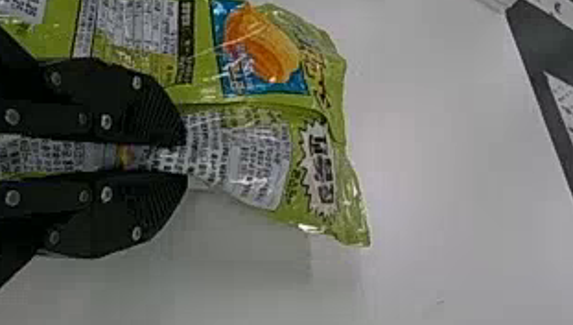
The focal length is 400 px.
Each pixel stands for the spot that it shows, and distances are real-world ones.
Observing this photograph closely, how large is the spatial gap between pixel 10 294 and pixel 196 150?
9.7 centimetres

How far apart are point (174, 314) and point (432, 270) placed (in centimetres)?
17.4

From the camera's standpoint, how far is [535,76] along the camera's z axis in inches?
92.87

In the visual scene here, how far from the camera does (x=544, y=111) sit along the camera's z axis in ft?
7.165

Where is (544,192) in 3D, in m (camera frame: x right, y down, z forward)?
(0.258, 0.030, 0.384)

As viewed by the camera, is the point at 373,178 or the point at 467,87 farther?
the point at 467,87

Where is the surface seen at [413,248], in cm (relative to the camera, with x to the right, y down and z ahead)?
(8.9, 6.0, 27.7)

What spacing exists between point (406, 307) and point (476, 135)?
20.3 cm

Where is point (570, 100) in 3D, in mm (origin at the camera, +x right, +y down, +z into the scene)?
(1813, -395, 2429)

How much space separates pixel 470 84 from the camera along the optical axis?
0.420 m

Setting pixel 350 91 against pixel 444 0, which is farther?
pixel 444 0

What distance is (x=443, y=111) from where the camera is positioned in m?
0.371

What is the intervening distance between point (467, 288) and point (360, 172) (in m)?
0.113

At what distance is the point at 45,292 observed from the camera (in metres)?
0.178

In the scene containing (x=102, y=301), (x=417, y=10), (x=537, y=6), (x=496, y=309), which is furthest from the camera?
(x=537, y=6)

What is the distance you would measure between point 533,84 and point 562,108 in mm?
254

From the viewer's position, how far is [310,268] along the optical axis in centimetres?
23.7

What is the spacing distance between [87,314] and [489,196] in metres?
0.312

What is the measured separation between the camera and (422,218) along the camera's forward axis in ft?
0.967

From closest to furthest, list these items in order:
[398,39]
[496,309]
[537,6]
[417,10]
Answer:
[496,309], [398,39], [417,10], [537,6]

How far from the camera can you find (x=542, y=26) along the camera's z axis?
9.278 feet

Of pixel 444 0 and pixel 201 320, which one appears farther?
pixel 444 0

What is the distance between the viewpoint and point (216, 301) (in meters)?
0.206
